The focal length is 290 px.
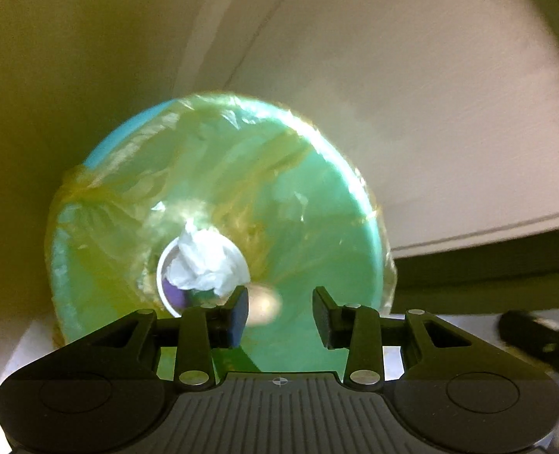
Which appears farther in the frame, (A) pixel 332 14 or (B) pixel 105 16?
(A) pixel 332 14

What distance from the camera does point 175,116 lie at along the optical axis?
0.217 metres

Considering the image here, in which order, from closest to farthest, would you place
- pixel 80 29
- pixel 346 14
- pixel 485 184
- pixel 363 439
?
pixel 363 439 < pixel 80 29 < pixel 346 14 < pixel 485 184

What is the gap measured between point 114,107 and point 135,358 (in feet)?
0.741

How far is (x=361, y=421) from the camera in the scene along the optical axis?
4.6 centimetres

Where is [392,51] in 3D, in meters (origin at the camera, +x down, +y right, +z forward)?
(-0.160, 0.104, 0.215)

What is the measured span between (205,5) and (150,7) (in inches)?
2.41

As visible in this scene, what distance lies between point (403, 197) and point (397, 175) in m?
0.038

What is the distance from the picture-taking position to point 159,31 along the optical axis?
17.7 cm

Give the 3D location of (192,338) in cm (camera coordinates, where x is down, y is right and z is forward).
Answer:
(3.4, -2.6, 8.1)

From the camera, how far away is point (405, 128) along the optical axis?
275mm

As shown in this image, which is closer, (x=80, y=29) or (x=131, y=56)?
(x=80, y=29)

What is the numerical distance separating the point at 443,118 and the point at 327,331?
0.794 ft

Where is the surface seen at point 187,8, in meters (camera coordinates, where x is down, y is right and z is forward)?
(-0.173, -0.073, 0.173)

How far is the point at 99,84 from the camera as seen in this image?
0.563 ft

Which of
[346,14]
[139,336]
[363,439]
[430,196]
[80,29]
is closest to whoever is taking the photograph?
[363,439]

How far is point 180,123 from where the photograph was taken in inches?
8.81

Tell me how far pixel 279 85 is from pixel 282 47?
0.054m

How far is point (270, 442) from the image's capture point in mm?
42

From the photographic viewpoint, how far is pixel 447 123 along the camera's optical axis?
0.238 metres

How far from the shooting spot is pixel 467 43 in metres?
0.165

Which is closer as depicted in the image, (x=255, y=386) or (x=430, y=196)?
(x=255, y=386)

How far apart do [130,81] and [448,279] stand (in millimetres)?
474
